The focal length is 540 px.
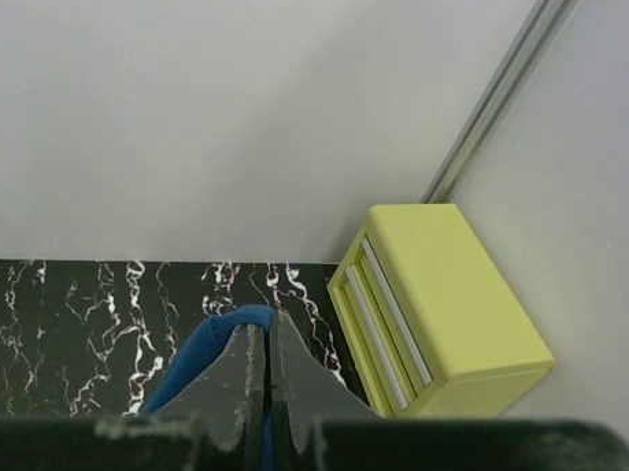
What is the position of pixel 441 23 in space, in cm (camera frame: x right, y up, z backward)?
(15.2, 25.4, -66.3)

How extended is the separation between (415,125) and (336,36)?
0.192 m

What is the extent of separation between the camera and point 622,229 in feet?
1.957

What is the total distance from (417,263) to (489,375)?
0.165 metres

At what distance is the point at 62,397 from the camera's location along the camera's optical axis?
0.625 metres

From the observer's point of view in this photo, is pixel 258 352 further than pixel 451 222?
No

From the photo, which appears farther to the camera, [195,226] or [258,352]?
[195,226]

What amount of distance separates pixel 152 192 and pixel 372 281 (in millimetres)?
336

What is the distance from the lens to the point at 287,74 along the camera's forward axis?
25.76 inches

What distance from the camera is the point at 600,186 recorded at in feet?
2.040

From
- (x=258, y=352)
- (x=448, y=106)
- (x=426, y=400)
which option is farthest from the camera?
(x=448, y=106)

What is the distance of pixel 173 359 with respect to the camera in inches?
28.04

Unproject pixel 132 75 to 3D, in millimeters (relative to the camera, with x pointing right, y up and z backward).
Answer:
(-207, 181, -599)

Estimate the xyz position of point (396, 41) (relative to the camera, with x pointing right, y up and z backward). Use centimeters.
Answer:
(9.8, 23.4, -66.4)

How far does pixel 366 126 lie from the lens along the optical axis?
0.745 metres

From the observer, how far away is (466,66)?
2.354 ft

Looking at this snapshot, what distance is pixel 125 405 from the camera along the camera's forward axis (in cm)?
64.3

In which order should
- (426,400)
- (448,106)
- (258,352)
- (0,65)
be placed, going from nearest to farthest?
(258,352)
(0,65)
(426,400)
(448,106)

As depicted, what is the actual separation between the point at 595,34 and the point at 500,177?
0.202m

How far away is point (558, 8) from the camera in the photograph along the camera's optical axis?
2.179ft

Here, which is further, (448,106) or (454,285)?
(448,106)

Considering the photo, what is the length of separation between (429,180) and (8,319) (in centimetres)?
64.0

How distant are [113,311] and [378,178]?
0.436 metres
